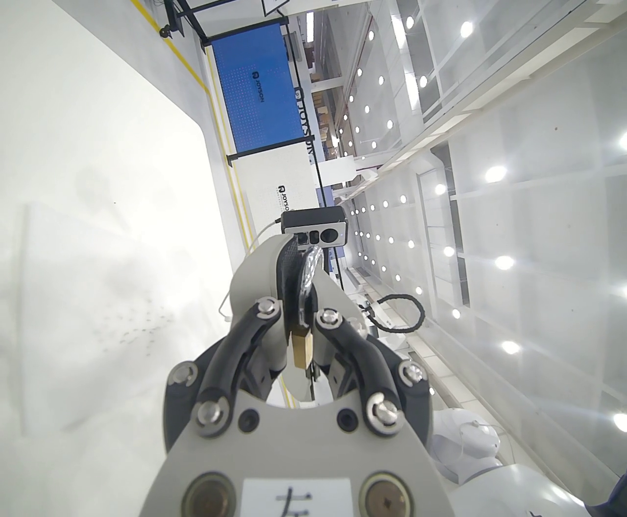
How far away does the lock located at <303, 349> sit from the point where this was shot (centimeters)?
about 12.2 cm
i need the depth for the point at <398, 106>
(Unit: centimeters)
about 472.5 cm
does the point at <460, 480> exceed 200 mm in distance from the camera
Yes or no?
yes
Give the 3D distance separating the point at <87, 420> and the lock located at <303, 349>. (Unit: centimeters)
about 25.7 cm
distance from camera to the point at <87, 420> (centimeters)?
about 21.1 cm
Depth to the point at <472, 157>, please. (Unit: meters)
about 3.997 m
